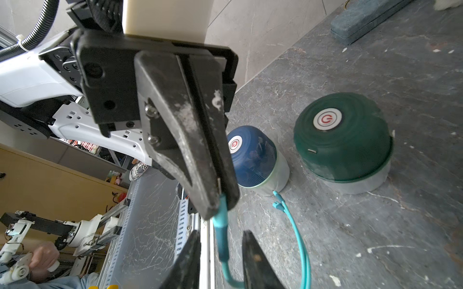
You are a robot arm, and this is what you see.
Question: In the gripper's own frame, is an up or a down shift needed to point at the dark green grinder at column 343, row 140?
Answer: up

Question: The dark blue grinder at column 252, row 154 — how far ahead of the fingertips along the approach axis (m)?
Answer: ~0.136 m

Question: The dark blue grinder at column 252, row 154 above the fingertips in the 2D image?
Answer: yes

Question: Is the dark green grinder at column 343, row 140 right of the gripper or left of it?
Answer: right

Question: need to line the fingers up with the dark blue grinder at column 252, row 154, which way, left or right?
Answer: right

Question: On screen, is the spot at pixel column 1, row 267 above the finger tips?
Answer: no

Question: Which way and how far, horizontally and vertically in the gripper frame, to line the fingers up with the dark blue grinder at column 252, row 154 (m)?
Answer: 0.040 m right / 0.025 m down

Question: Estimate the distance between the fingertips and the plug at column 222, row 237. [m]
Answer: ~0.019 m

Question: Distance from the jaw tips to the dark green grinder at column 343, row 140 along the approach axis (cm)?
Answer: ~7.8 cm

